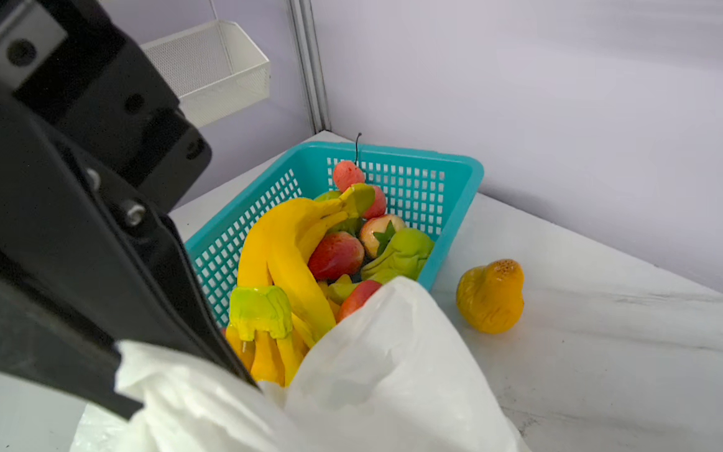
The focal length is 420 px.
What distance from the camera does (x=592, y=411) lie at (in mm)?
353

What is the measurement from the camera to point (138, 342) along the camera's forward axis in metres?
0.080

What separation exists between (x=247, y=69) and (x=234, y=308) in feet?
1.505

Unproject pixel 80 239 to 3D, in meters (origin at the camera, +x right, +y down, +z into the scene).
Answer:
(-0.054, 0.003, 0.079)

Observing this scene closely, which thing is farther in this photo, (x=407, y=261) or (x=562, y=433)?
(x=407, y=261)

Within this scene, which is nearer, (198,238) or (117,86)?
(117,86)

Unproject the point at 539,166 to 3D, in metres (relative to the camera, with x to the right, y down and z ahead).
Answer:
(0.230, -0.070, 0.556)

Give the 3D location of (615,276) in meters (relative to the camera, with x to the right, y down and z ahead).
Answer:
(0.278, 0.054, 0.464)

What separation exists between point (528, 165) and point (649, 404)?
30.7cm

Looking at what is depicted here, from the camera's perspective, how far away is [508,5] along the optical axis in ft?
1.650

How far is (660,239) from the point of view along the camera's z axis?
0.477m

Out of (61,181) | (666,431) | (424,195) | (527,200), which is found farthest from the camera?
(527,200)

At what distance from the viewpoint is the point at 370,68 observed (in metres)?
0.726

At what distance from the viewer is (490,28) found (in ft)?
1.748

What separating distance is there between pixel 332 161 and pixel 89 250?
1.635 feet

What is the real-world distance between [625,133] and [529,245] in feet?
0.485

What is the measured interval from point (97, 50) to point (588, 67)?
1.580ft

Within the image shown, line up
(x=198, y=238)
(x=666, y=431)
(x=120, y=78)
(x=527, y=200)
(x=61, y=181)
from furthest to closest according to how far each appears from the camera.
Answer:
1. (x=527, y=200)
2. (x=198, y=238)
3. (x=666, y=431)
4. (x=120, y=78)
5. (x=61, y=181)

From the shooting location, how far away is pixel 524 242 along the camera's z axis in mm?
529

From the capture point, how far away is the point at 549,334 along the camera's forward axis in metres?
0.418

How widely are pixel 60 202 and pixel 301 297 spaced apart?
0.972ft

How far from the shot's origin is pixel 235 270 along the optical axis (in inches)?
19.00
